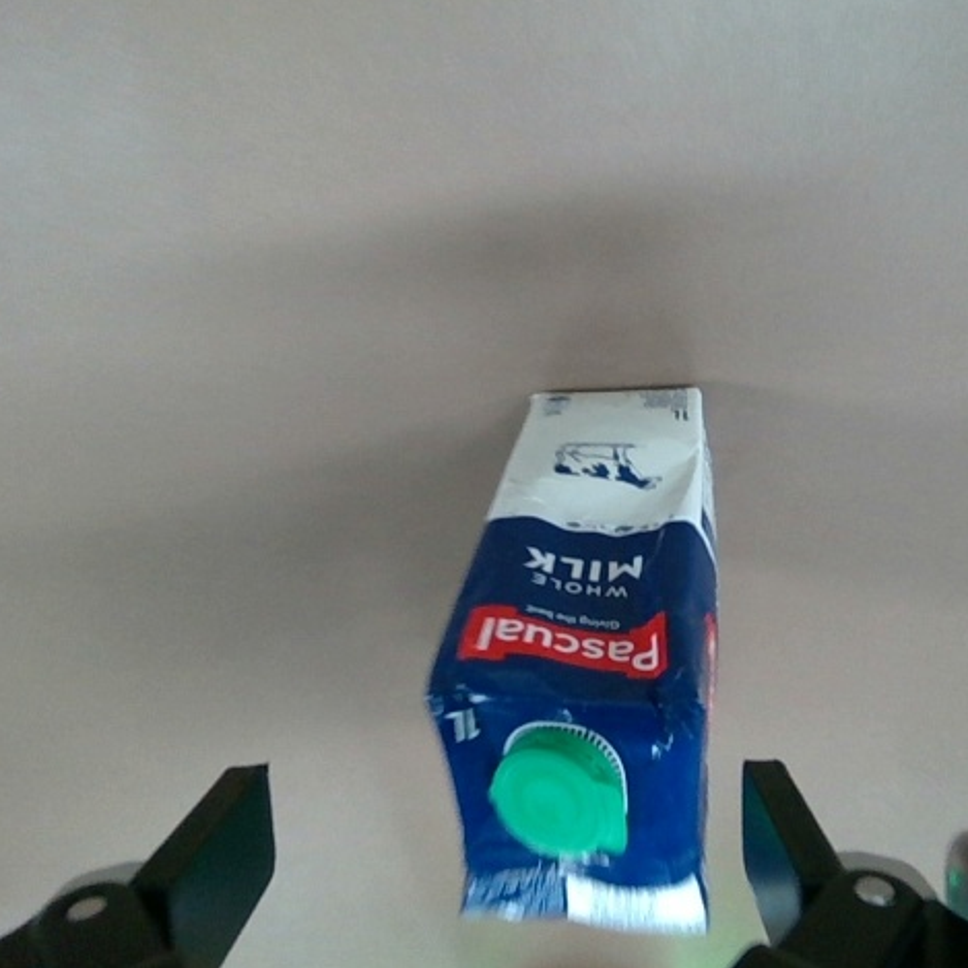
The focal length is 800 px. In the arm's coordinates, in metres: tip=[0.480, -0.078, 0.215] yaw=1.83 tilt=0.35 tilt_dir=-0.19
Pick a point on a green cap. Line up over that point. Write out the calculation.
Green cap: at (558, 785)
Spot straight below the gripper: (539, 658)
Gap right in the image ≈ 0.008 m
Gap up in the image ≈ -0.018 m
Image right, in the arm's axes = (cos(yaw), sin(yaw)) = (cos(1.83), sin(1.83)) = (-0.256, 0.967)
Image up, in the arm's axes = (-sin(yaw), cos(yaw)) = (-0.967, -0.256)
Move = gap right × image right + gap up × image up = 0.008 × (-0.256, 0.967) + (-0.018) × (-0.967, -0.256) = (0.015, 0.012) m
Goal = tip + move = (0.480, -0.078) + (0.015, 0.012) = (0.495, -0.066) m
Distance to move = √(0.015² + 0.012²) = 0.019 m
Lined up before moving (within 0.02 m)? 0.019 < 0.02, so yes
